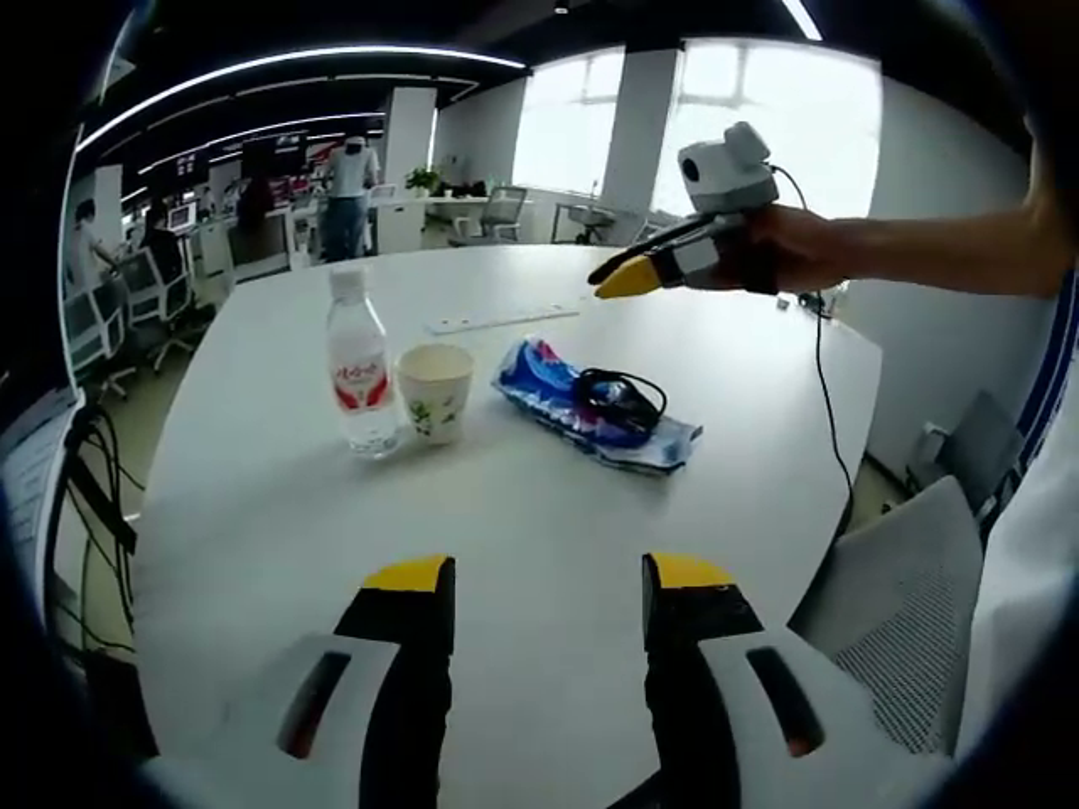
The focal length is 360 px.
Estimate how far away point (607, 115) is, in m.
2.674
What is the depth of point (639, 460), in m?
0.332
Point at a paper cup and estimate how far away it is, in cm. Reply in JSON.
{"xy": [432, 413], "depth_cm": 30.6}
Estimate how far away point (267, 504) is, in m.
0.231
